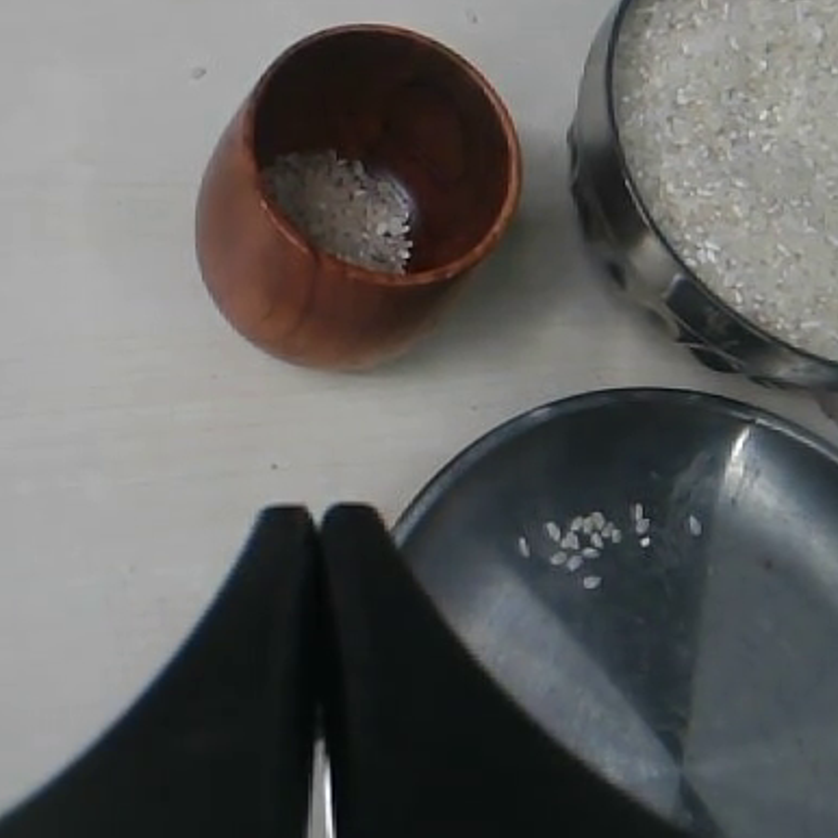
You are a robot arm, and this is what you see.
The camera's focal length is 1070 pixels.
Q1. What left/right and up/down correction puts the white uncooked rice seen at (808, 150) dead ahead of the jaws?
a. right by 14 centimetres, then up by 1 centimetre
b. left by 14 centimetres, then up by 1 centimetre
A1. a

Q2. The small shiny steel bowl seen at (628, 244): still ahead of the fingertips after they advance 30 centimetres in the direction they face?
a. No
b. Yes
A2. a

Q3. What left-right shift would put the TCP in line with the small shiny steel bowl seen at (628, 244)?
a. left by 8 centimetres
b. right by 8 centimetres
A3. b

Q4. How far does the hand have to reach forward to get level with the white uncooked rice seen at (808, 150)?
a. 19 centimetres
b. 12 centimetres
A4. a

